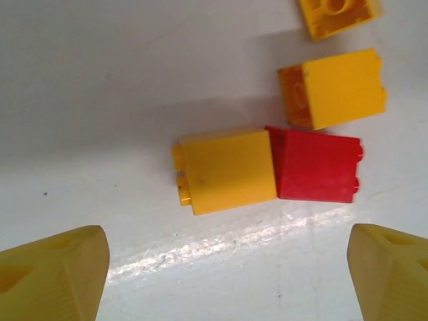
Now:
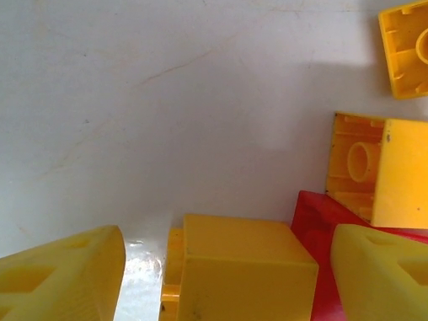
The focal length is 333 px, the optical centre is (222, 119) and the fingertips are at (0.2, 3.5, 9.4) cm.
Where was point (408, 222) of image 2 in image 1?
[334, 121]
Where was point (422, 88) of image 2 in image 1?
[329, 30]
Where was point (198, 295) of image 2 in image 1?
[198, 168]
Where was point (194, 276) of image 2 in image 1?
[192, 154]
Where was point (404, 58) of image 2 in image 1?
[318, 13]
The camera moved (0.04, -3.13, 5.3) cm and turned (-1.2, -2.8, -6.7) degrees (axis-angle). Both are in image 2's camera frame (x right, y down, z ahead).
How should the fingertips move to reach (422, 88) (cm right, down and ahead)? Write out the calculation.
In image 1: (329, 30)
Lens distortion: small
With the camera's turn undone = (329, 30) rotated by (1.2, 2.8, 6.7) degrees = (358, 35)
Shift in x = 358 − 422 = -64 px
Pixels from centre = 358 − 222 = 136 px
Depth = (focal length × move right − pixels from centre × move ahead) / shift = (333 × 0.04 − 136 × 5.3) / (-64) = (13.32 − 720.8) / (-64) = -707.48 / (-64) = 11.1 cm
Right of the camera = (x − centre x) × depth / focal length = (422 − 222) × 11.1 / 333 = 6.7 cm
Down from the camera = (y − centre y) × depth / focal length = (88 − 119) × 11.1 / 333 = -1.0 cm
From the fingertips = (right, down, depth) − fingertips = (6.7, -1.0, 11.1) − (0.2, 3.5, 9.4) = (6.5, -4.5, 1.7) cm
Between the fingers? no
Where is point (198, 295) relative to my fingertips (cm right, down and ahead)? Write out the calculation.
In image 1: (198, 168)
Lens distortion: small
With the camera's turn undone = (198, 168) rotated by (1.2, 2.8, 6.7) degrees = (209, 159)
Shift in y = 159 − 295 = -136 px
Pixels from centre = 159 − 119 = 40 px
Depth = (focal length × move down − pixels from centre × move ahead) / shift = (333 × (-3.13) − 40 × 5.3) / (-136) = (-1042.29 − 212) / (-136) = -1254.29 / (-136) = 9.2 cm
Right of the camera = (x − centre x) × depth / focal length = (198 − 222) × 9.2 / 333 = -0.7 cm
Down from the camera = (y − centre y) × depth / focal length = (295 − 119) × 9.2 / 333 = 4.9 cm
From the fingertips = (right, down, depth) − fingertips = (-0.7, 4.9, 9.2) − (0.2, 3.5, 9.4) = (-0.9, 1.4, -0.2) cm
Between the fingers? maybe
